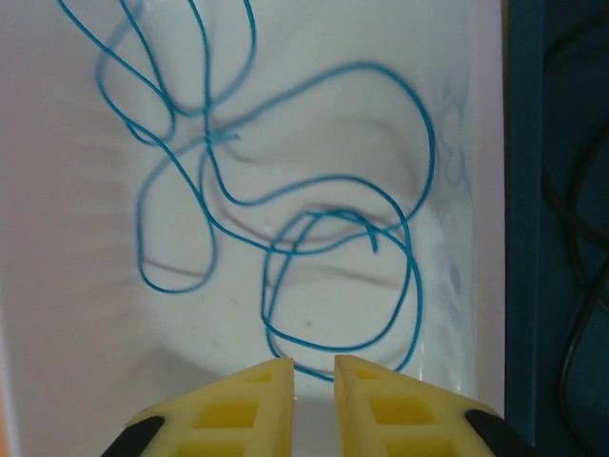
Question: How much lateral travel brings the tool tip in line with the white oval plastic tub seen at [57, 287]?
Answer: left by 10.2 cm

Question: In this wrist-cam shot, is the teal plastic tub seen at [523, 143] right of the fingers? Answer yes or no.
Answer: yes

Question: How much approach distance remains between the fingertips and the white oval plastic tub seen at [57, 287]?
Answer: about 5.4 cm

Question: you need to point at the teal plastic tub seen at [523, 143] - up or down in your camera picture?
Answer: up

